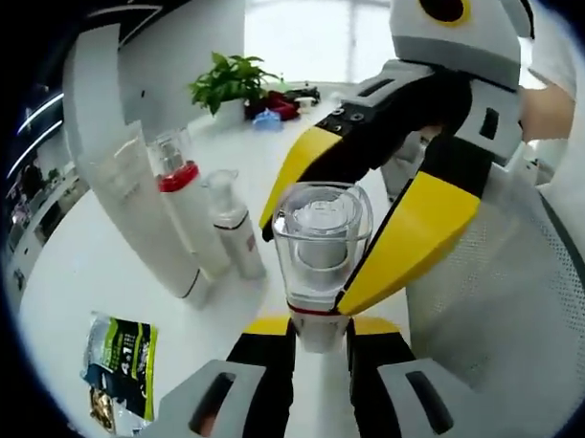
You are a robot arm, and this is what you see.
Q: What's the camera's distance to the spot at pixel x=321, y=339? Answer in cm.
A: ~9.4 centimetres
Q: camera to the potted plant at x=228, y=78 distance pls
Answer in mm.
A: ~696 millimetres
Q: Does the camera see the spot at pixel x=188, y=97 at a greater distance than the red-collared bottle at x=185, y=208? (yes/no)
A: yes
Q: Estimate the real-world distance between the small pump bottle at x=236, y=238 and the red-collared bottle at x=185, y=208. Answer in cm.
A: ~5.4 centimetres
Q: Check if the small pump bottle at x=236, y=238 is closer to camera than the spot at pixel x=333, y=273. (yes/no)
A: no
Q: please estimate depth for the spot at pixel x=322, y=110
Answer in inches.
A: ~41.0 inches
